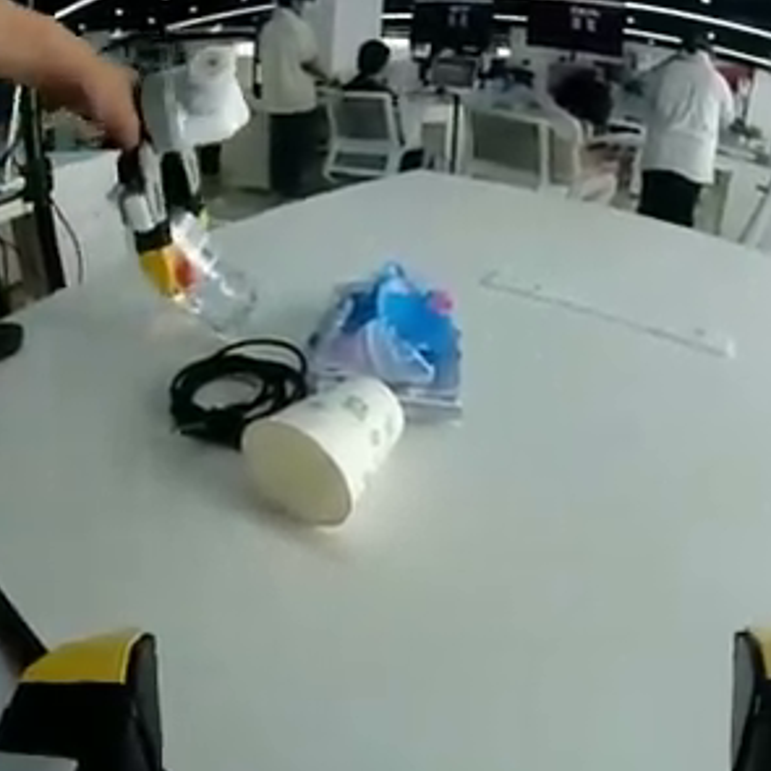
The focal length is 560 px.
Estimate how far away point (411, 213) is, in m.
0.897
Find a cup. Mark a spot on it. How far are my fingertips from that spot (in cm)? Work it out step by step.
Where the fingertips would meet: at (484, 630), depth ≈ 12.8 cm
Cup: at (317, 453), depth ≈ 28.5 cm
Ahead = object depth - fingertip depth = 28.5 - 12.8 = 15.7 cm
Right of the fingertips ≈ -7.4 cm
Down from the fingertips ≈ -3.0 cm
Distance = sqrt(ahead^2 + right^2 + down^2) = sqrt(15.7^2 + (-7.4)^2 + (-3.0)^2) = 17.6 cm
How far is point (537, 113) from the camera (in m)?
2.110
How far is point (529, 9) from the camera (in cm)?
271.4
